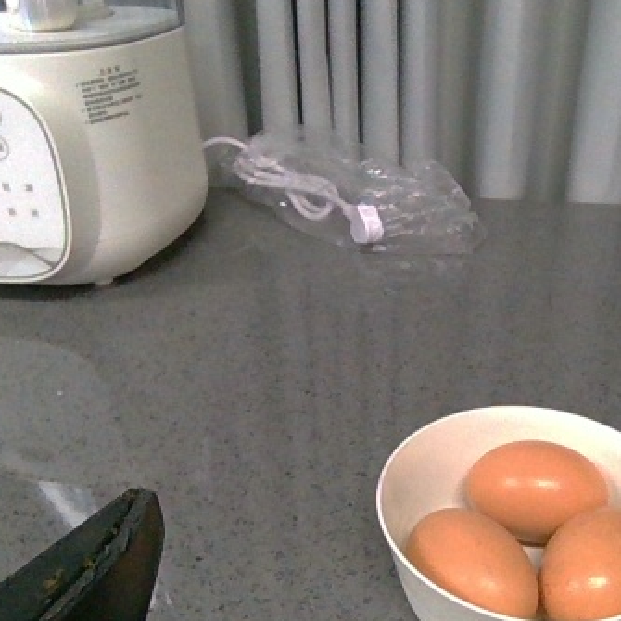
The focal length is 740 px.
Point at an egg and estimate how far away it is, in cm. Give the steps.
Position in the image: (458, 547)
Edge pixels: (415, 525), (538, 593)
Apparent size = √((538 − 415)² + (593 − 525)²) = 141 px
Actual size ≈ 5.1 cm
Distance from the camera = focal length × actual size / apparent size = 740 × 5.1 / 141 = 26.8 cm
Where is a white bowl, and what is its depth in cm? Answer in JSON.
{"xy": [421, 473], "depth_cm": 31.1}
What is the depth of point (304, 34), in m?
0.644
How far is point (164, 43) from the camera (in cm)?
51.2
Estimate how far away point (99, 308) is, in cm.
51.4
